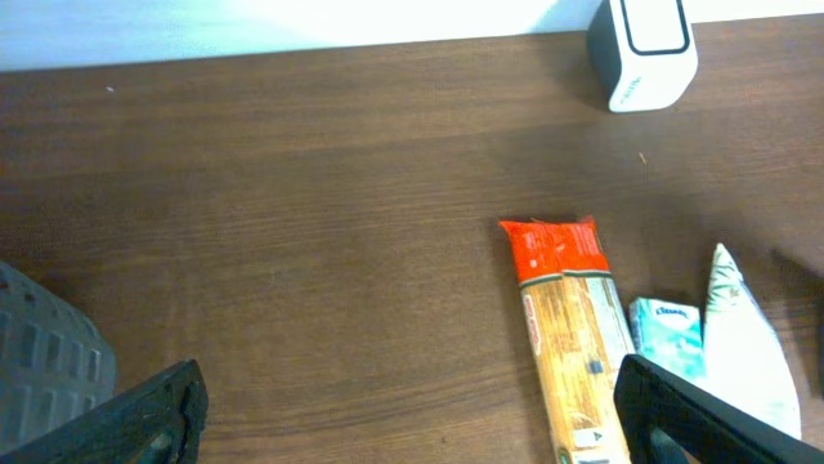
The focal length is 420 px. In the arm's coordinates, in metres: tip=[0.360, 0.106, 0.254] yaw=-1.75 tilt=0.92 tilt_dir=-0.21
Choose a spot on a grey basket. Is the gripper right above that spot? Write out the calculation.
Grey basket: pixel (58, 369)
Spot straight below the gripper: (395, 423)
Error right in the picture ≈ -0.205 m
Error up in the picture ≈ 0.023 m
Picture right, in the arm's axes = (cos(yaw), sin(yaw)) = (cos(-1.75), sin(-1.75)) = (-0.178, -0.984)
Picture up, in the arm's axes = (-sin(yaw), cos(yaw)) = (0.984, -0.178)
Move = error right * picture right + error up * picture up = -0.205 * (-0.178, -0.984) + 0.023 * (0.984, -0.178) = (0.059, 0.198) m
Goal = tip + move = (0.360, 0.106) + (0.059, 0.198) = (0.419, 0.304) m
Length of the move = sqrt(0.059^2 + 0.198^2) = 0.207 m
Lined up (within 0.02 m)? 0.207 >= 0.02, so no
